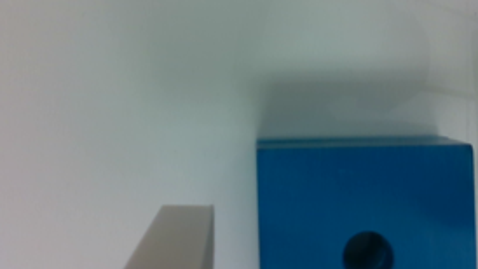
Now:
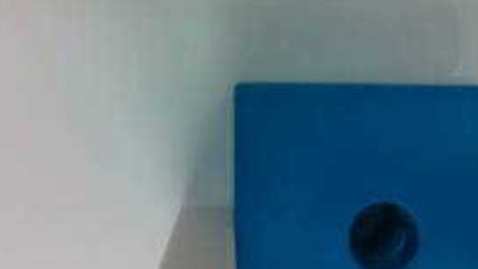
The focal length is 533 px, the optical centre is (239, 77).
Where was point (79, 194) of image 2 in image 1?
[142, 222]
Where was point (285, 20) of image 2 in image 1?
[296, 90]
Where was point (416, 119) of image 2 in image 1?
[391, 173]
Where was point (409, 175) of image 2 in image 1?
[386, 213]
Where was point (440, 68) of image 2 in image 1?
[413, 127]
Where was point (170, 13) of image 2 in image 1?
[210, 85]
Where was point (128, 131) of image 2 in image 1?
[178, 175]
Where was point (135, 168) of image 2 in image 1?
[184, 202]
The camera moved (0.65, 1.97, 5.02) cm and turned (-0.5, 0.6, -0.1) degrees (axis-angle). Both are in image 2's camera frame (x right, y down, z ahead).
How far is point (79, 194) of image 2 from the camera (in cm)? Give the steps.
Same point in image 1: (142, 222)
Lens distortion: small
Corrected for the turn = (142, 222) rotated by (0.5, -0.6, 0.1) degrees = (136, 217)
Disparity in x = 136 − 79 = 57 px
Pixels from centre = 136 − 239 = -103 px
Depth = (focal length × move right − pixels from centre × move ahead) ÷ disparity = (533 × 0.65 − (-103) × 5.02) ÷ 57 = (346.45 − (-517.06)) ÷ 57 = 863.51 ÷ 57 = 15.1 cm
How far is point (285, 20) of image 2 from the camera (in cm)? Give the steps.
Same point in image 1: (296, 90)
Lens distortion: small
Corrected for the turn = (296, 90) rotated by (0.5, -0.6, 0.1) degrees = (290, 85)
Disparity in y = 85 − 20 = 65 px
Pixels from centre = 85 − 77 = 8 px
Depth = (focal length × move down − pixels from centre × move ahead) ÷ disparity = (533 × 1.97 − 8 × 5.02) ÷ 65 = (1050.01 − 40.16) ÷ 65 = 1009.85 ÷ 65 = 15.5 cm
